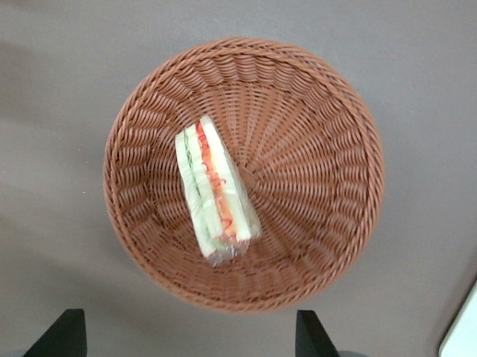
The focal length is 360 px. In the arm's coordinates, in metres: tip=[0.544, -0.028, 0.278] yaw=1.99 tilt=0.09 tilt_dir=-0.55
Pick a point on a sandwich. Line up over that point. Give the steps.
Sandwich: pixel (216, 196)
Going straight down, the gripper lands at: (218, 221)
Error right in the image ≈ -0.003 m
Error up in the image ≈ 0.019 m
Image right, in the arm's axes = (cos(yaw), sin(yaw)) = (cos(1.99), sin(1.99)) = (-0.407, 0.913)
Image up, in the arm's axes = (-sin(yaw), cos(yaw)) = (-0.913, -0.407)
Move = error right × image right + error up × image up = -0.003 × (-0.407, 0.913) + 0.019 × (-0.913, -0.407) = (-0.016, -0.010) m
Goal = tip + move = (0.544, -0.028) + (-0.016, -0.010) = (0.528, -0.038) m
Length of the move = √((-0.016)² + (-0.010)²) = 0.019 m
Lined up before moving (within 0.02 m)? 0.019 < 0.02, so yes
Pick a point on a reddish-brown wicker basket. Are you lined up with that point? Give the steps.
Reddish-brown wicker basket: pixel (319, 159)
Going straight down, the gripper lands at: (218, 221)
Error right in the image ≈ 0.106 m
Error up in the image ≈ 0.045 m
Image right, in the arm's axes = (cos(yaw), sin(yaw)) = (cos(1.99), sin(1.99)) = (-0.407, 0.913)
Image up, in the arm's axes = (-sin(yaw), cos(yaw)) = (-0.913, -0.407)
Move = error right × image right + error up × image up = 0.106 × (-0.407, 0.913) + 0.045 × (-0.913, -0.407) = (-0.084, 0.078) m
Goal = tip + move = (0.544, -0.028) + (-0.084, 0.078) = (0.460, 0.050) m
Length of the move = √((-0.084)² + 0.078²) = 0.115 m
Lined up (within 0.02 m)? 0.115 ≥ 0.02, so no
